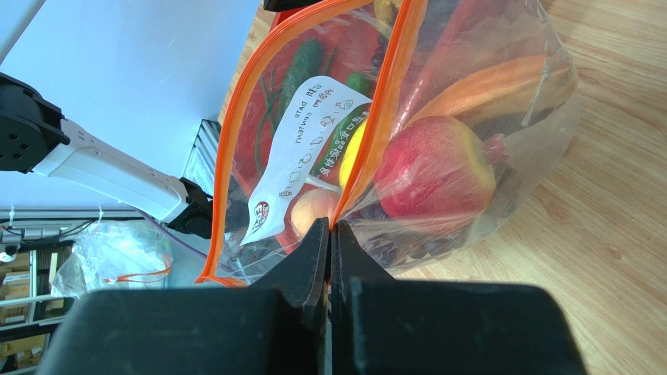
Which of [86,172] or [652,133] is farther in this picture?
[86,172]

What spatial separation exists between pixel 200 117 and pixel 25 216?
436 mm

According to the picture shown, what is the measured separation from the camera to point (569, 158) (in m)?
0.29

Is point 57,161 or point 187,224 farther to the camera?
point 187,224

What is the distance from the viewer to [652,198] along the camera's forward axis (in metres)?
0.25

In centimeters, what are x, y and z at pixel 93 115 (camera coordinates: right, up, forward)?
(-49.1, 14.6, 69.1)

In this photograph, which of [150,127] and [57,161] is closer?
[57,161]

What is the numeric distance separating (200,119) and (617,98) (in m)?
0.79

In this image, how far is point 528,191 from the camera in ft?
0.98

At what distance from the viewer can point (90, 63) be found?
62.7cm

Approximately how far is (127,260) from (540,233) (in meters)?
0.85

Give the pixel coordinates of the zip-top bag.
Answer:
(470, 101)

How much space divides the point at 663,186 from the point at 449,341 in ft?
1.04

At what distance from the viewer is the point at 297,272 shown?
0.09 metres

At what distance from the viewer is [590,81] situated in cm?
27.9

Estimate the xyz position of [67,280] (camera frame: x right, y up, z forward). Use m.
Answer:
(-0.671, -0.242, 0.851)

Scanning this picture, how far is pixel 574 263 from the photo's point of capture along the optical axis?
0.921ft

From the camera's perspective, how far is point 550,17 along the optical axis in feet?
0.99
